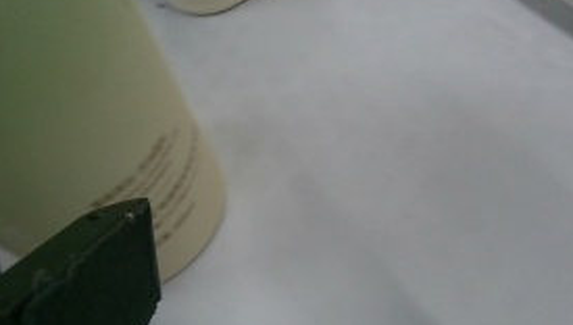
Is the spot at (x=21, y=167) set back farther from the camera than the spot at (x=384, y=232)?
[A] Yes [B] No
B
Is the spot at (x=286, y=13) set back farther from the camera than the spot at (x=92, y=136)?
[A] Yes [B] No
A
Is the spot at (x=557, y=169) set back farther from the camera than the spot at (x=119, y=148)?
[A] No [B] Yes
B
Estimate the camera's range to the spot at (x=569, y=203).
[A] 29.3 centimetres [B] 16.9 centimetres
B
Give the 3D distance separating the spot at (x=92, y=136) and the spot at (x=569, y=203).
[A] 9.7 centimetres [B] 17.1 centimetres
B
The spot at (x=119, y=148) to the spot at (x=384, y=232), how far?
[A] 5.4 centimetres [B] 2.9 centimetres [C] 19.1 centimetres [D] 10.1 centimetres
D
